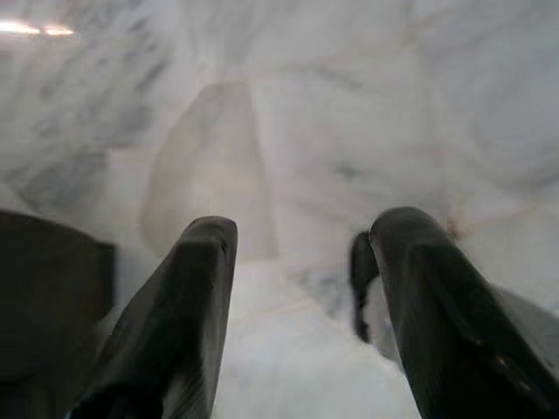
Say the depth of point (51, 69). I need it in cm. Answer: 82.6 centimeters
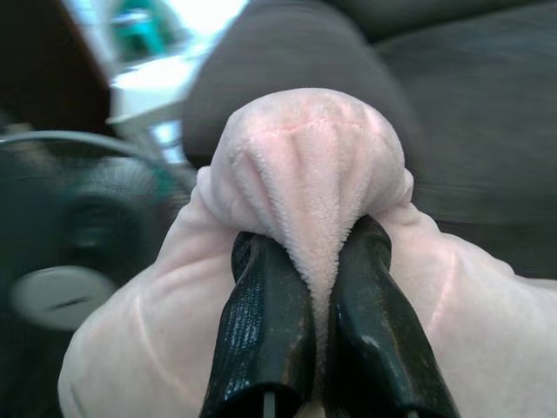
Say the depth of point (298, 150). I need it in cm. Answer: 7.2 centimeters
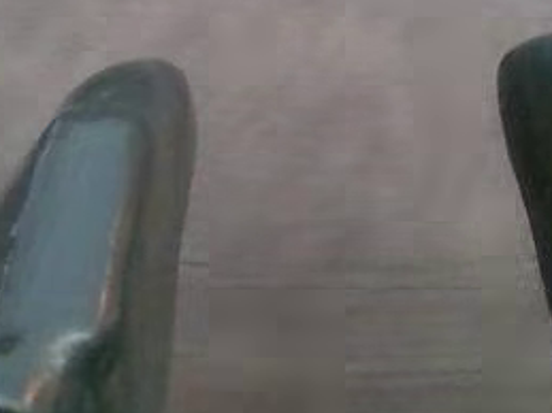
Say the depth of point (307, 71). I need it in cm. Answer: 31.2 centimeters
